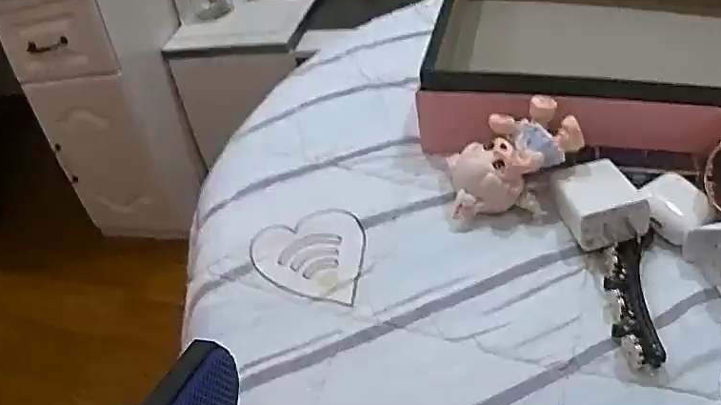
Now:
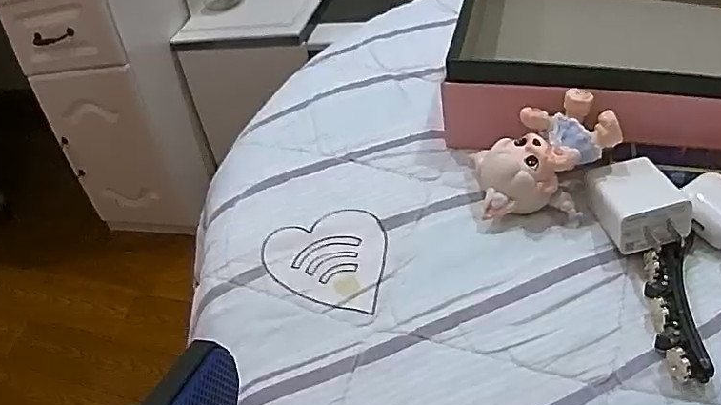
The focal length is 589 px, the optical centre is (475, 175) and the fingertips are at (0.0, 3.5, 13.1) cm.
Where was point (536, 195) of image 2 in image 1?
[504, 196]
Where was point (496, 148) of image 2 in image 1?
[467, 152]
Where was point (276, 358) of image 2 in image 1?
[263, 347]
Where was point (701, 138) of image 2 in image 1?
[661, 141]
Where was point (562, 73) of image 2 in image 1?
[531, 81]
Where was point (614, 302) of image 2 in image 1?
[574, 294]
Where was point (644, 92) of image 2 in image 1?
[607, 99]
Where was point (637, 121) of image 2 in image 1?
[601, 126]
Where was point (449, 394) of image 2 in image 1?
[419, 377]
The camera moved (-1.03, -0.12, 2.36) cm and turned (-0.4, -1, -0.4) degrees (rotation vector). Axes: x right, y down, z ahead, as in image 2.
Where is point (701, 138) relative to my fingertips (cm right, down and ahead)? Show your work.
Same point in image 1: (661, 141)
Lens distortion: too large to triangulate
Depth by eye ~ 32.7 cm
Right of the camera ~ 13.2 cm
Down from the camera ~ -2.2 cm
From the fingertips = (right, down, depth) - fingertips = (13.2, -2.2, 32.7) - (0.0, 3.5, 13.1) = (13.2, -5.7, 19.6) cm
If I closed now, would that point be between the fingertips? no
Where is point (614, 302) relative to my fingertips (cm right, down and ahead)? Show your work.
Same point in image 1: (574, 294)
Lens distortion: too large to triangulate
Depth by eye ~ 26.5 cm
Right of the camera ~ 6.5 cm
Down from the camera ~ 5.9 cm
From the fingertips = (right, down, depth) - fingertips = (6.5, 5.9, 26.5) - (0.0, 3.5, 13.1) = (6.5, 2.4, 13.4) cm
If I closed now, would that point be between the fingertips? no
